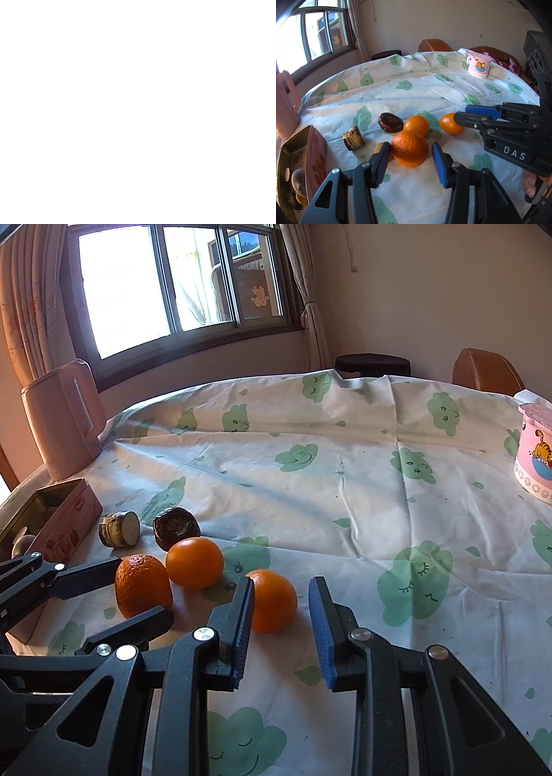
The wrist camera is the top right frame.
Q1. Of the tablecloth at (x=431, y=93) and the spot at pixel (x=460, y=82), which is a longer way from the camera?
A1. It's the spot at pixel (x=460, y=82).

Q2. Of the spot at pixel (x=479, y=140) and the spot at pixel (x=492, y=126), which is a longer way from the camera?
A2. It's the spot at pixel (x=479, y=140).

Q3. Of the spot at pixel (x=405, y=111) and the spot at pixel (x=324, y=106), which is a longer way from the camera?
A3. It's the spot at pixel (x=324, y=106).

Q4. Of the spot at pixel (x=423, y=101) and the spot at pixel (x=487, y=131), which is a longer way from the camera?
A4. It's the spot at pixel (x=423, y=101).

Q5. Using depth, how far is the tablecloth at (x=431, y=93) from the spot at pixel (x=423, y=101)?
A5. It comes to 4 cm.

